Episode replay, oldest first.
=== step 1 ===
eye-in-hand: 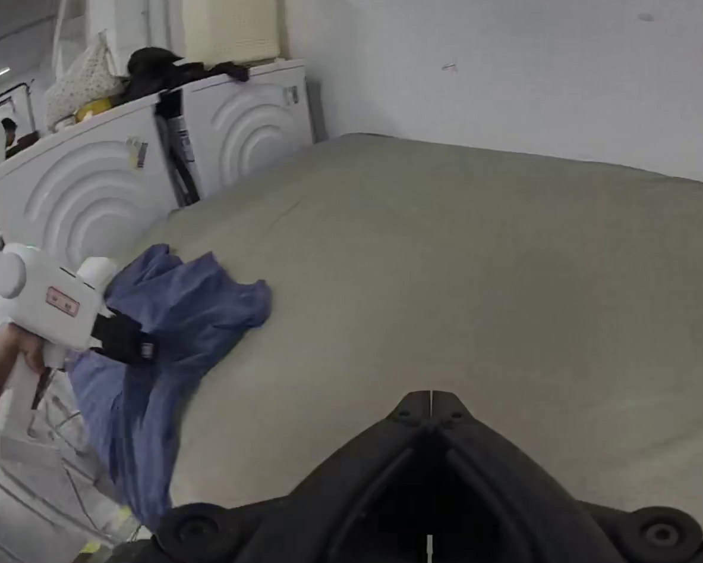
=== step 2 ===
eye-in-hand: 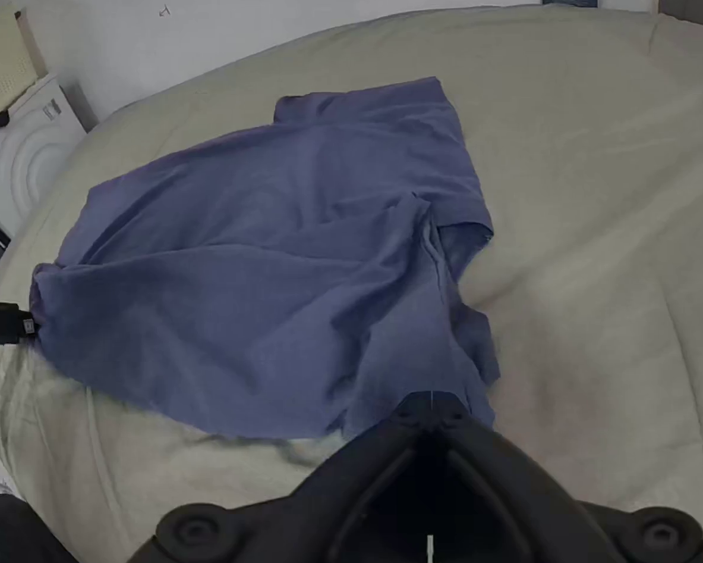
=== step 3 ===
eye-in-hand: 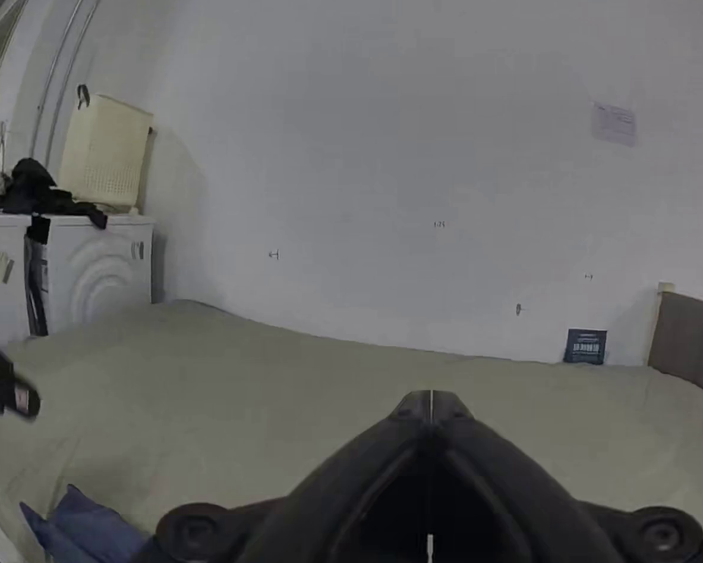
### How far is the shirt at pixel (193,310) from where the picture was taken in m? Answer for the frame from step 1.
0.481 m

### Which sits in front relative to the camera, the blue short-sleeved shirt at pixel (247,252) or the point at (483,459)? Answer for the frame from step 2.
the point at (483,459)

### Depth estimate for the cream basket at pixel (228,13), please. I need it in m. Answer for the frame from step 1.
1.074 m

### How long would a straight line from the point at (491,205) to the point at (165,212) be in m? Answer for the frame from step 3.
1.493 m

